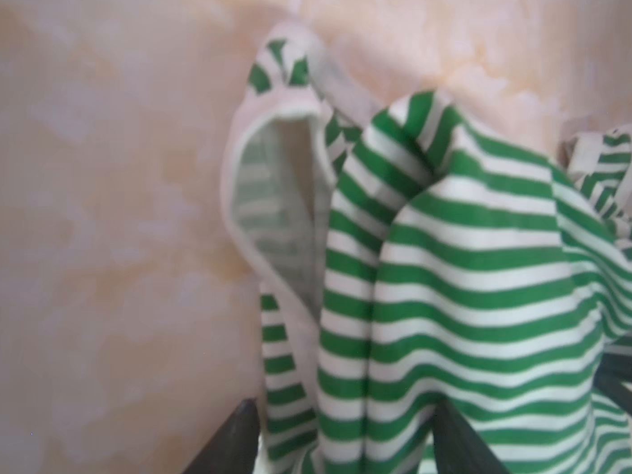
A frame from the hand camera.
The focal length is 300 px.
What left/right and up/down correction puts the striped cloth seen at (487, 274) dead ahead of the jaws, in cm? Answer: 3.9 cm to the right, 4.5 cm up
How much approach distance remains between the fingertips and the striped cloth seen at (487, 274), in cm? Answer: 0.7 cm
